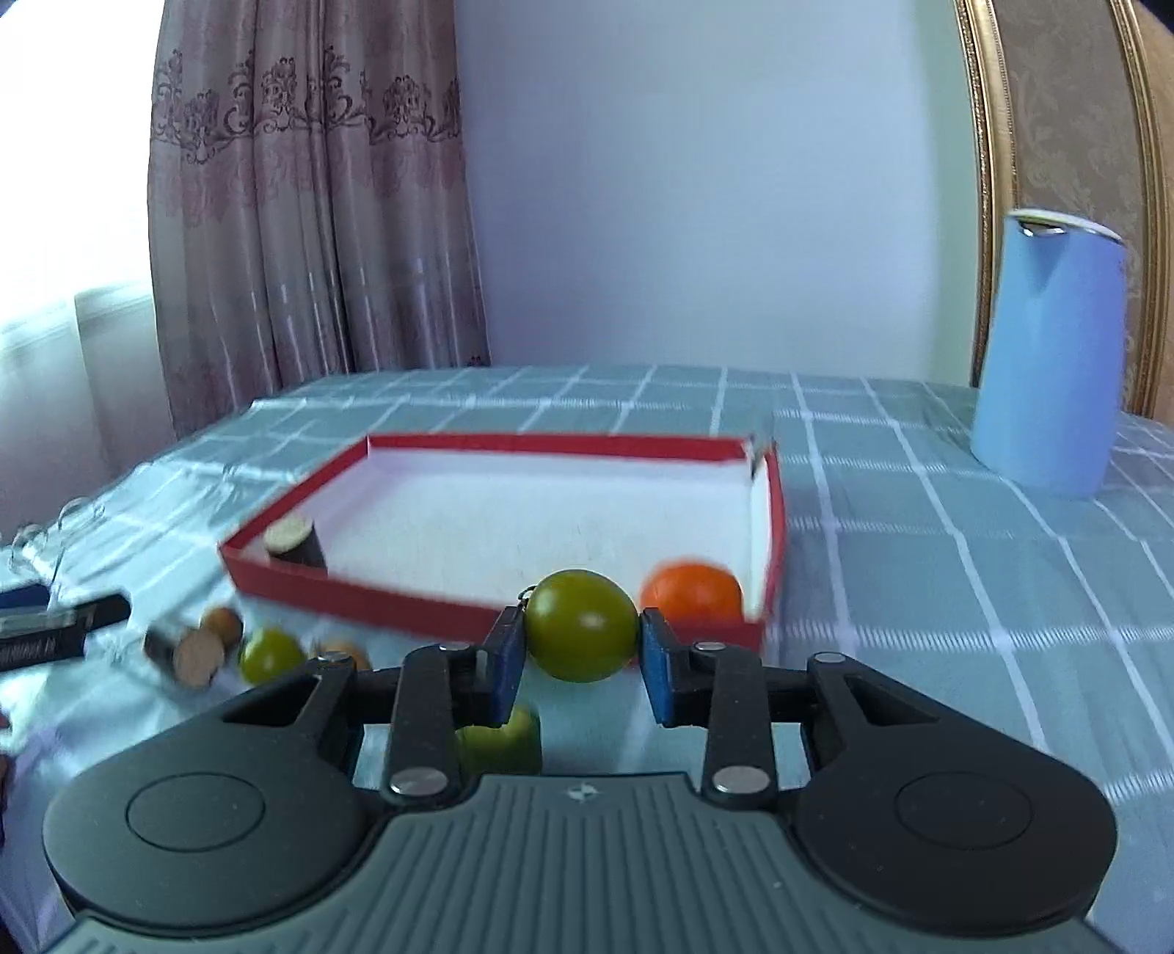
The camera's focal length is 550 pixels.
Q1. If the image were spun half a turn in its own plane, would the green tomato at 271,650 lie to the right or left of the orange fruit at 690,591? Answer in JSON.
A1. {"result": "right"}

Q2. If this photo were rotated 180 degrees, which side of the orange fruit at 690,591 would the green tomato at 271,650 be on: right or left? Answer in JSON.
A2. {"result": "right"}

